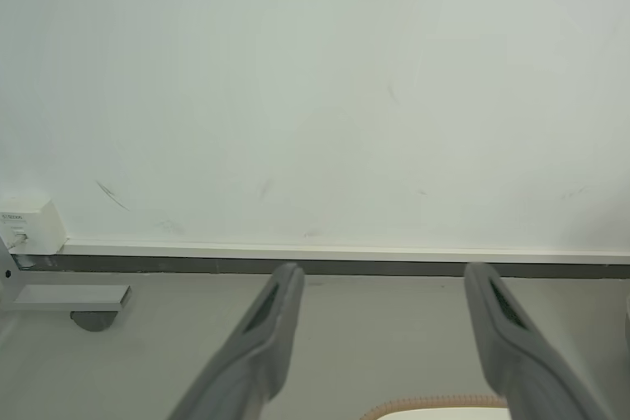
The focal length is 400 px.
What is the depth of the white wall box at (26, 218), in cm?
66.1
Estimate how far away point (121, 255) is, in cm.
75.7
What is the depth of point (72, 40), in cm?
55.2
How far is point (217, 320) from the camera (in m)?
0.721
